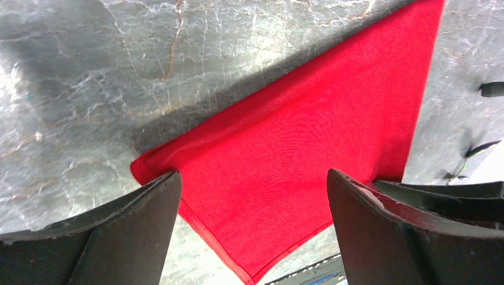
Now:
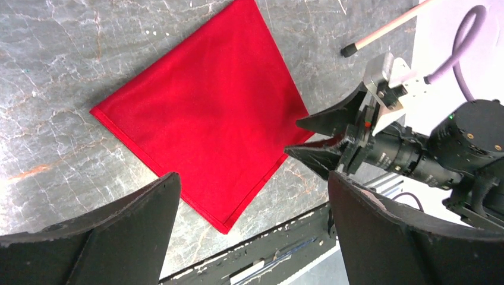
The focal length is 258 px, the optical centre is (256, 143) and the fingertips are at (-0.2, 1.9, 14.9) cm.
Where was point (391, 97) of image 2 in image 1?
out of view
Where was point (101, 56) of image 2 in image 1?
[170, 76]
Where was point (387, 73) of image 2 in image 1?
out of view
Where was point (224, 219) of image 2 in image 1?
[254, 272]
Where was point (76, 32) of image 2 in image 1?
[136, 29]
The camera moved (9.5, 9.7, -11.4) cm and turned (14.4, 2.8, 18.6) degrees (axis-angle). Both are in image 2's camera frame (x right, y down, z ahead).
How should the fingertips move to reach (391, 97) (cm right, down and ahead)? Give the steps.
Same point in image 1: out of view, so can't triangulate
Estimated depth ~ 24.8 cm
Right of the camera ~ 13.2 cm
Down from the camera ~ -4.5 cm
From the fingertips = (right, down, depth) - fingertips = (13.2, -4.5, 24.8) - (-0.2, 1.9, 14.9) = (13.4, -6.4, 9.9) cm
Is that point where the fingertips would close? no
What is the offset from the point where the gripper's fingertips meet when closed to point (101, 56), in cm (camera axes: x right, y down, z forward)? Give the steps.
Same point in image 1: (170, 76)
Lens distortion: small
Without the rotation = (170, 76) rotated by (-14.4, -2.8, -18.6) degrees = (151, 173)
Shift in y = 173 - 56 = 117 px
Pixels from centre = 173 - 143 = 30 px
Depth = (focal length * move down - pixels from centre * move ahead) / shift = (258 * 9.7 - 30 * (-11.4)) / 117 = (2502.6 - (-342)) / 117 = 2844.6 / 117 = 24.3 cm
Right of the camera ~ -14.8 cm
Down from the camera ~ -8.3 cm
From the fingertips = (right, down, depth) - fingertips = (-14.8, -8.3, 24.3) - (-0.2, 1.9, 14.9) = (-14.6, -10.2, 9.4) cm
Is that point where the fingertips would close? no
